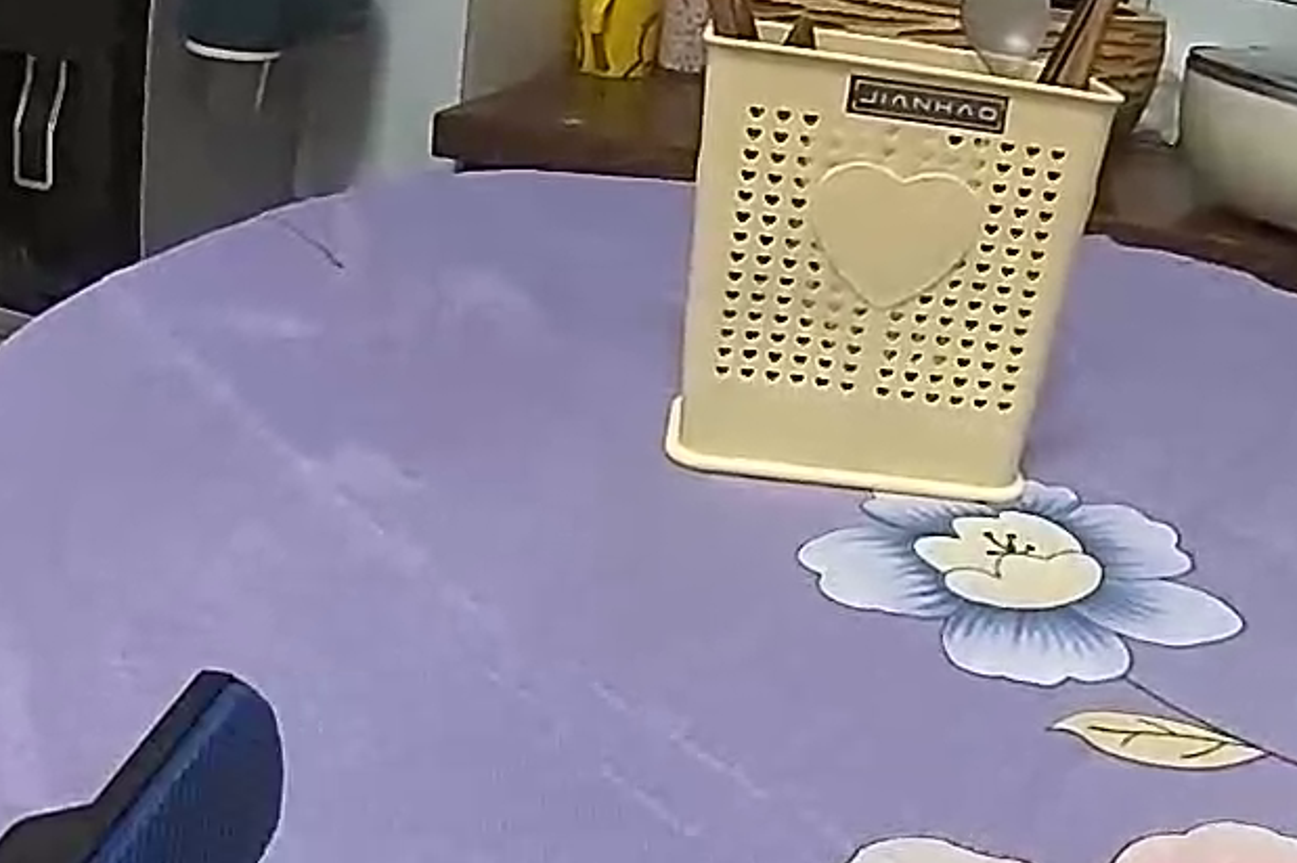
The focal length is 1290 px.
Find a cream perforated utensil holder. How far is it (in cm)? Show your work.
Position in the image: (891, 202)
Opposite edges: (695, 239), (1063, 287)
Size in pixels = √((1063 − 695)² + (287 − 239)²) = 371 px
Physical size ≈ 12.8 cm
Depth = focal length × physical size ÷ size in pixels = 1290 × 12.8 ÷ 371 = 44.5 cm
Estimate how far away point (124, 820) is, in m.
0.083
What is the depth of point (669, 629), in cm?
36.0
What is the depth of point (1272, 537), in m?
0.453
